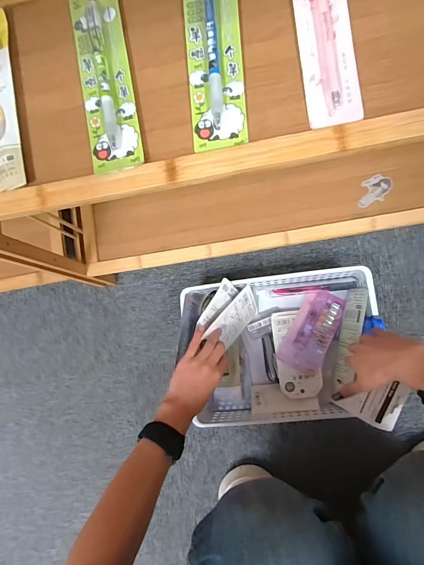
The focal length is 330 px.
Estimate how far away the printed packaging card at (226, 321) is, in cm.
62.1
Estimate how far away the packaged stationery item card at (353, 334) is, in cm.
60.3
